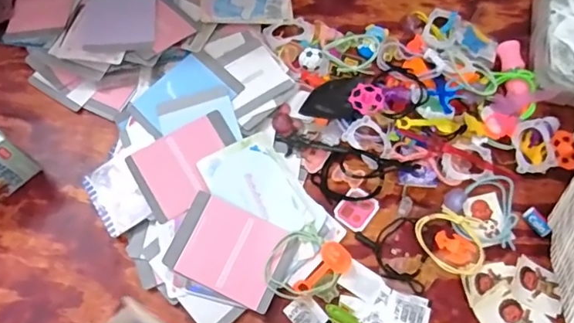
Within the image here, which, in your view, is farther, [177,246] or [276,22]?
[276,22]

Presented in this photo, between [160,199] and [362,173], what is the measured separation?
0.167m

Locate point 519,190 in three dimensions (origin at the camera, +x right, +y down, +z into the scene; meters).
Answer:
(0.193, 0.024, 0.425)

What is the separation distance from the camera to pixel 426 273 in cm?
39.2

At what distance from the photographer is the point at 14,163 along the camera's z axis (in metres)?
0.403

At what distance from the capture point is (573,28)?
0.448 m

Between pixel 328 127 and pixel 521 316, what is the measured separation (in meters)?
0.210

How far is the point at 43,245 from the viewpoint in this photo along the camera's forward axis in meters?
0.413

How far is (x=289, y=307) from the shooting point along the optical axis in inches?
15.31

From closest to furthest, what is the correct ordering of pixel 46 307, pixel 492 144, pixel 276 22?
pixel 46 307 → pixel 492 144 → pixel 276 22

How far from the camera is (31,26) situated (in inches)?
20.18

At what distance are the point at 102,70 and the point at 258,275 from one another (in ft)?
0.763

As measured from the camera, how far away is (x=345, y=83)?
0.449 meters

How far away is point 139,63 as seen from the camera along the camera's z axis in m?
0.458

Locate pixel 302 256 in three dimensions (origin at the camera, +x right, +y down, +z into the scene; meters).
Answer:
(0.012, 0.074, 0.394)

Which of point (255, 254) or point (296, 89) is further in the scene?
point (296, 89)

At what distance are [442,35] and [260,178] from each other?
22.4 cm

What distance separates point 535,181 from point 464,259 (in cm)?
9.9

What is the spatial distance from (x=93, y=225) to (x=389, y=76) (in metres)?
0.286

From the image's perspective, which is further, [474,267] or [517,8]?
[517,8]

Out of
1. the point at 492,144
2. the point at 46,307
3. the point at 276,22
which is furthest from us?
the point at 276,22

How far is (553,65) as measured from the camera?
422 millimetres

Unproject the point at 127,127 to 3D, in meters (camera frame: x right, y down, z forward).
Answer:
(-0.139, -0.029, 0.438)
